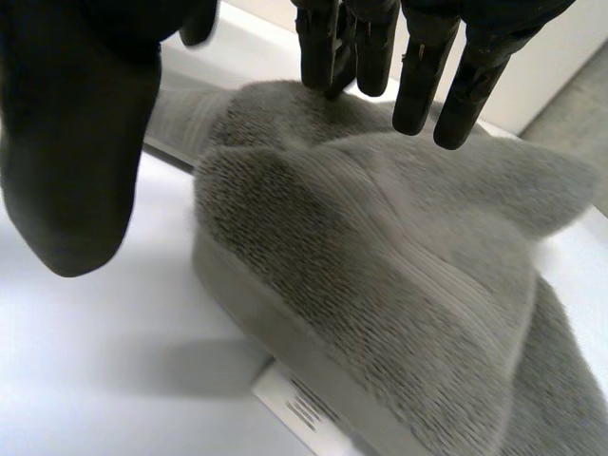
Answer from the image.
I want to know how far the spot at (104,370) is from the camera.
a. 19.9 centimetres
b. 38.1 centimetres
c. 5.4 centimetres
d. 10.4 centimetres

a

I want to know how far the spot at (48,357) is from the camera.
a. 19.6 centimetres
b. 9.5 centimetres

a

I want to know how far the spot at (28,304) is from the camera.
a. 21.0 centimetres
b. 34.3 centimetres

a

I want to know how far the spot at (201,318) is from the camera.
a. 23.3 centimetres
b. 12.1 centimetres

a

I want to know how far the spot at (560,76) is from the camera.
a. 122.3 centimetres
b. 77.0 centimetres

b

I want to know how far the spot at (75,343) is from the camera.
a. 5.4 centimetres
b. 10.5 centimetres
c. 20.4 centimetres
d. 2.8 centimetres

c

